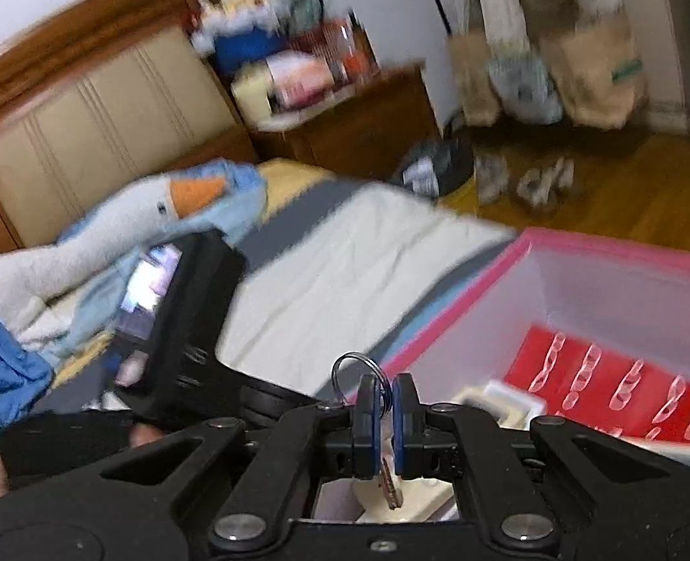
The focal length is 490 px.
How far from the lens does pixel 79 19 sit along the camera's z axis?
3.226ft

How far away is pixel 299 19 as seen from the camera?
1.218 meters

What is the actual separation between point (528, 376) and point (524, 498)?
1.061 ft

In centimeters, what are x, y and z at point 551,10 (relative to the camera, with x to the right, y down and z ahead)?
(69.5, -94.1, 138.5)

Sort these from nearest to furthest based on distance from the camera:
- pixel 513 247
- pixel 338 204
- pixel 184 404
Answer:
pixel 184 404 → pixel 513 247 → pixel 338 204

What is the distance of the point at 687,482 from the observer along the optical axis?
2.21 inches

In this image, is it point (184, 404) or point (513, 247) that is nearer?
point (184, 404)

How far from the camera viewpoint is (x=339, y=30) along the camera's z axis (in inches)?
45.04

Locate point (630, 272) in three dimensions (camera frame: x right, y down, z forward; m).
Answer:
(0.196, -0.006, 0.295)

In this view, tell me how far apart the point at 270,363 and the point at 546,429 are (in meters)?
0.468

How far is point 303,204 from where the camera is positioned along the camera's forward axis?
857mm

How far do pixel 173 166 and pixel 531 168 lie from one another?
1.123 meters

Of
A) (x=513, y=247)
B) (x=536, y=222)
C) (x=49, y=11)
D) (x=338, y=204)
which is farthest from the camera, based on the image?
(x=536, y=222)

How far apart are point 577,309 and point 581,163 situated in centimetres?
130.3

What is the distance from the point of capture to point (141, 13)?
1.070 meters

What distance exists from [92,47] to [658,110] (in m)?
1.746

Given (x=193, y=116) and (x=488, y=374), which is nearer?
(x=488, y=374)

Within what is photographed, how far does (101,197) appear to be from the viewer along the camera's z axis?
1055mm

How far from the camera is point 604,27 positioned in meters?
1.141

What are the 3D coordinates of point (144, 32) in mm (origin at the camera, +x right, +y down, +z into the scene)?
(-533, -634, 1069)

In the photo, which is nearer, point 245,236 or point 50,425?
point 50,425

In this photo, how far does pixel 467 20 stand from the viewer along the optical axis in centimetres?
151.9

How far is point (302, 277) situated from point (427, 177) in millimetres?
553
